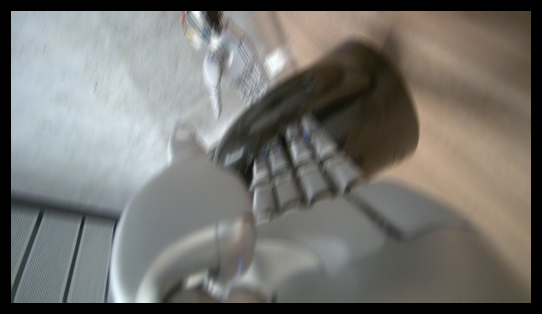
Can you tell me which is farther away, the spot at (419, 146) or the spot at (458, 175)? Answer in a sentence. When the spot at (419, 146) and the spot at (458, 175) are compared by camera distance, the farther is the spot at (419, 146).
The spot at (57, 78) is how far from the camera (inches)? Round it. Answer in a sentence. In camera coordinates, the spot at (57, 78) has a depth of 28 inches.
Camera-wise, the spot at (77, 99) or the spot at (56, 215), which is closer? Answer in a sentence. Out of the spot at (77, 99) and the spot at (56, 215), closest to the camera is the spot at (77, 99).
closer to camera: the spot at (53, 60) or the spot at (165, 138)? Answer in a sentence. Depth-wise, of the spot at (53, 60) and the spot at (165, 138), the nearer is the spot at (53, 60).
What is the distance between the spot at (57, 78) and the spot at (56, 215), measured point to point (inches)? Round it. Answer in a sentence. The spot at (56, 215) lies at a distance from the spot at (57, 78) of about 34 inches.
